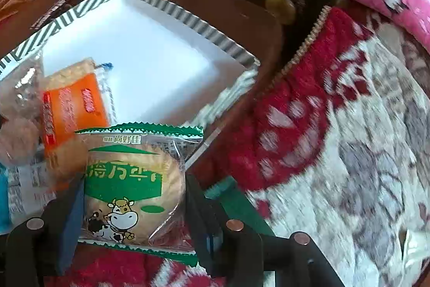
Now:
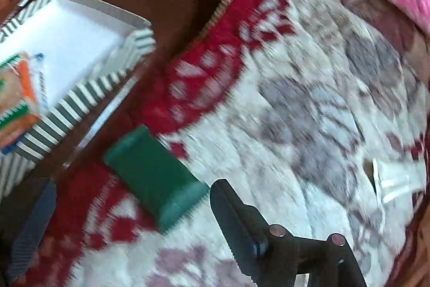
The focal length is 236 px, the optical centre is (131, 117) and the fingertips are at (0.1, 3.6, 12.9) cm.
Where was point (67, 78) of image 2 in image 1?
[146, 104]
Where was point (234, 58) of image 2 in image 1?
[320, 112]
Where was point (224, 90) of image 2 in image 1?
[314, 151]
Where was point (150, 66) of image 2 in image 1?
[241, 106]
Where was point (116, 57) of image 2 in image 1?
[224, 99]
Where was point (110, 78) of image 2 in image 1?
[209, 120]
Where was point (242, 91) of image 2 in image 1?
[328, 154]
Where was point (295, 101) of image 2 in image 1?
[366, 169]
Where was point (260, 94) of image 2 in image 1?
[340, 159]
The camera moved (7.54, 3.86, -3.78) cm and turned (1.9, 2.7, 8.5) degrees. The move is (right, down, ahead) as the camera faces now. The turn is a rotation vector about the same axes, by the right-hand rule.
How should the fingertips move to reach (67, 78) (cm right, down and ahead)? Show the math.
Match in image 1: (146, 104)
Lens distortion: small
Without the rotation = (146, 104) rotated by (-1.9, -2.7, -8.5) degrees = (133, 111)
Shift in x = 133 - 67 = 66 px
Pixels from centre = 133 - 131 = 2 px
Depth = (focal length * move right - pixels from centre * move ahead) / shift = (236 * 7.54 - 2 * (-3.78)) / 66 = (1779.44 - (-7.56)) / 66 = 1787 / 66 = 27.1 cm
Right of the camera ~ -7.6 cm
Down from the camera ~ -4.6 cm
From the fingertips = (right, down, depth) - fingertips = (-7.6, -4.6, 27.1) - (0.1, 3.6, 12.9) = (-7.7, -8.2, 14.2) cm
If I closed now, would that point be between the fingertips? no
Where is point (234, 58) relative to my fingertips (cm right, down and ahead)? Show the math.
Match in image 1: (320, 112)
Lens distortion: too large to triangulate
Depth ~ 23.8 cm
Right of the camera ~ 11.4 cm
Down from the camera ~ -6.6 cm
From the fingertips = (right, down, depth) - fingertips = (11.4, -6.6, 23.8) - (0.1, 3.6, 12.9) = (11.3, -10.2, 10.9) cm
If I closed now, would that point be between the fingertips? no
